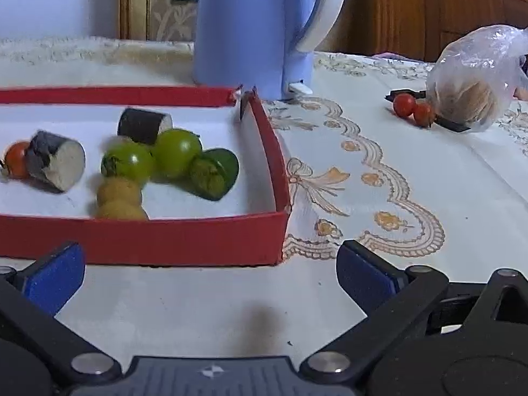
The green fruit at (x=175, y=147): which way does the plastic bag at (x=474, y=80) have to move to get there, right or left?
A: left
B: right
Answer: A
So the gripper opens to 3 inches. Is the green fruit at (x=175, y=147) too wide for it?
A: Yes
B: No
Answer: B
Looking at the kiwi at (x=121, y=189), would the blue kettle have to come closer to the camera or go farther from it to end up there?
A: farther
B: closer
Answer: B
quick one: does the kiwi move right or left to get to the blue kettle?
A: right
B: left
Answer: A
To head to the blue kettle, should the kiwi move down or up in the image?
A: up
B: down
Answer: A
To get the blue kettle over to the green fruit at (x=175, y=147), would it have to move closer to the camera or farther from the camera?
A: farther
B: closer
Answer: B
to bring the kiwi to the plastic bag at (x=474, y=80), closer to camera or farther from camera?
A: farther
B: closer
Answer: A
